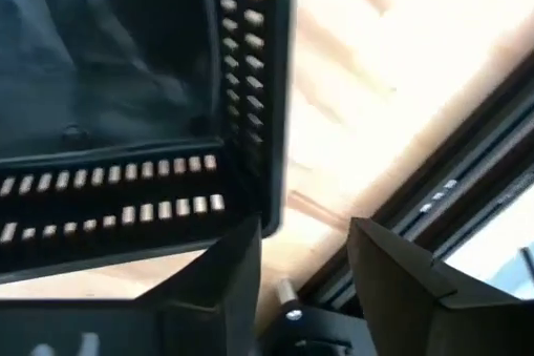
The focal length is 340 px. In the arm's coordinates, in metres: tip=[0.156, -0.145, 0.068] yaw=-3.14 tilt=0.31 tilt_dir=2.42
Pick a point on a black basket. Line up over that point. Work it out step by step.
Black basket: pixel (65, 212)
Where the gripper would land: (287, 179)
Error right in the picture ≈ -0.090 m
Error up in the picture ≈ -0.017 m
Picture right, in the arm's axes = (cos(yaw), sin(yaw)) = (cos(-3.14), sin(-3.14)) = (-1.000, -0.002)
Picture up, in the arm's axes = (-sin(yaw), cos(yaw)) = (0.002, -1.000)
Move = error right × picture right + error up × picture up = -0.090 × (-1.000, -0.002) + (-0.017) × (0.002, -1.000) = (0.090, 0.017) m
New position = tip + move = (0.156, -0.145) + (0.090, 0.017) = (0.246, -0.128) m
Distance to move = √(0.090² + 0.017²) = 0.092 m
Lined up before moving (within 0.02 m)? 0.092 ≥ 0.02, so no
